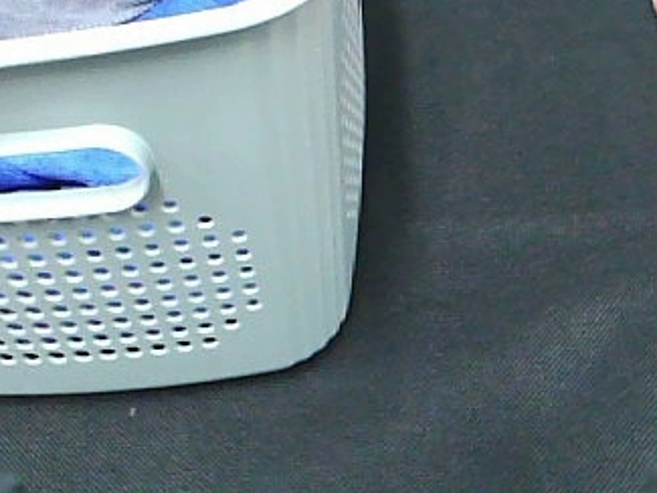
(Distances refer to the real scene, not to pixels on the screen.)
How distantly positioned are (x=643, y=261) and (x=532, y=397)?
91mm

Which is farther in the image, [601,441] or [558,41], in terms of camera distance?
[558,41]

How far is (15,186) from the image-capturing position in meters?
0.41

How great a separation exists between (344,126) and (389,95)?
177mm

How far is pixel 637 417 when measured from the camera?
1.306 feet

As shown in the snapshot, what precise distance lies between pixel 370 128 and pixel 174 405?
18.8 cm

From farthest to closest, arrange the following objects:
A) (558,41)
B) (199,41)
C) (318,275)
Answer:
(558,41) > (318,275) > (199,41)

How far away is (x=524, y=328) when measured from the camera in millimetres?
432

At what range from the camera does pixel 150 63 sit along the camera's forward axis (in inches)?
11.17

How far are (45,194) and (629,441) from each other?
240mm

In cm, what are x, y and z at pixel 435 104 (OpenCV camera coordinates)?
(5.7, -7.6, 53.4)

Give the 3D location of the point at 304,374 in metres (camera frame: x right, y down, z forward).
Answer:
(-0.010, 0.055, 0.425)

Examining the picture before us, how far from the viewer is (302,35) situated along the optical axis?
29.6 cm

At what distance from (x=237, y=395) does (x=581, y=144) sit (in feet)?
0.71

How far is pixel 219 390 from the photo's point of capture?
423 millimetres

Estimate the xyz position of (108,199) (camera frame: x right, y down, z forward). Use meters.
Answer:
(-0.071, -0.015, 0.321)

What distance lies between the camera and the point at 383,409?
1.348 feet

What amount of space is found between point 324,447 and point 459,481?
0.06 meters

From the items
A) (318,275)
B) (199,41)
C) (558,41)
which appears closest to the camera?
(199,41)

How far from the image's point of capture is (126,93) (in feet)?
0.95

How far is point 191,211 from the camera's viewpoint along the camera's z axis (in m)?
0.33

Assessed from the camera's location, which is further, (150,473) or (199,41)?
(150,473)

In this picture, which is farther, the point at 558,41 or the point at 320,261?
the point at 558,41
